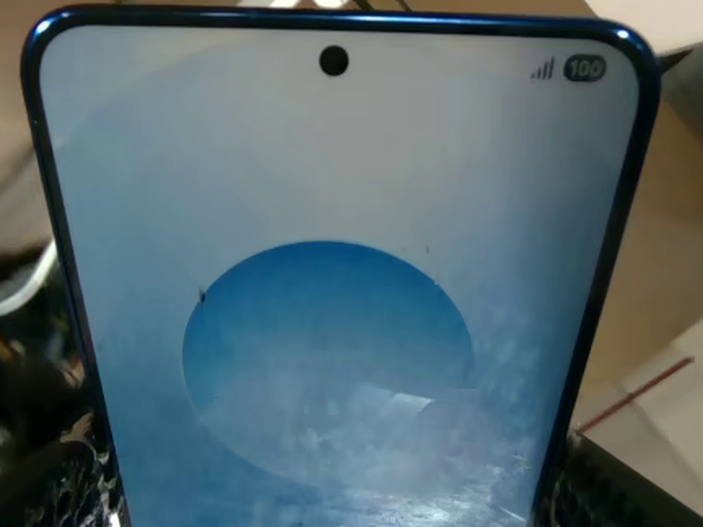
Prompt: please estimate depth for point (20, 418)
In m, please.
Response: 0.441

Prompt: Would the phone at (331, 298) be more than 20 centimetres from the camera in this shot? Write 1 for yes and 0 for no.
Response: 0

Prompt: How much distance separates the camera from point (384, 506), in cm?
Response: 9.3

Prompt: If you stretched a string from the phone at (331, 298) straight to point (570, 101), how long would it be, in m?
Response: 0.041

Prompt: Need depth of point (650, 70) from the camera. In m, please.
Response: 0.065

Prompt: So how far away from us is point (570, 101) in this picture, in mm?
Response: 67

